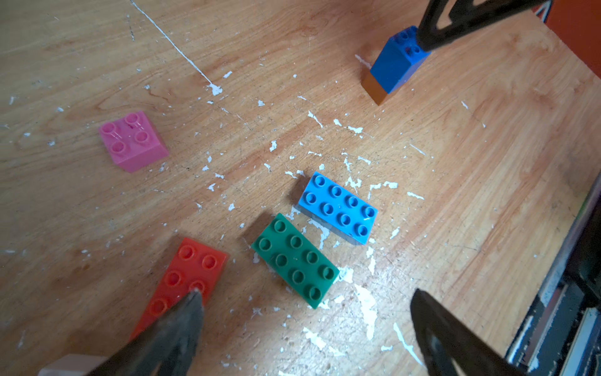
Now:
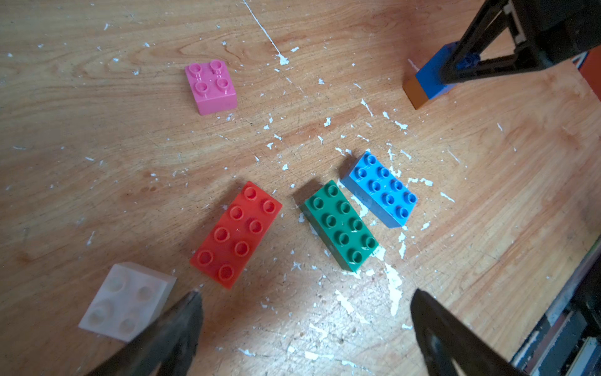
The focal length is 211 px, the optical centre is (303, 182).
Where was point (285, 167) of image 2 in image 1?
[231, 207]
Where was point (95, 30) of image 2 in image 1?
[0, 107]
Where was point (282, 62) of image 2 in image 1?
[215, 92]
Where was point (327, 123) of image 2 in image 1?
[273, 147]
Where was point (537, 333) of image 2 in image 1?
[531, 318]
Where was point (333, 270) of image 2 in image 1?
[297, 307]
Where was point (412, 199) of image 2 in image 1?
[371, 213]
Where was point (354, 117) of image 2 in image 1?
[302, 133]
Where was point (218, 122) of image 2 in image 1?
[150, 175]
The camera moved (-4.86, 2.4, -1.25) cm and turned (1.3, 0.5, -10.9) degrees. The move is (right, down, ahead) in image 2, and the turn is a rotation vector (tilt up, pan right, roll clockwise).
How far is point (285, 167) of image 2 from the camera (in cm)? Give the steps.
Match in image 1: (231, 207)
Lens distortion: small
Without the rotation = (231, 207) rotated by (-1.3, -0.5, 10.9) degrees = (225, 198)
Parallax in x = 225 − 285 = -60 px
Pixels from centre = 225 − 303 = -78 px
Depth = (focal length × move right − pixels from centre × move ahead) / parallax = (211 × (-4.86) − (-78) × (-1.25)) / (-60) = (-1025.46 − 97.5) / (-60) = -1122.96 / (-60) = 18.7 cm
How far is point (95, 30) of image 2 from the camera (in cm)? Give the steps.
Match in image 1: (0, 107)
Lens distortion: small, but non-square pixels can throw off triangulation
Depth ≈ 17.4 cm
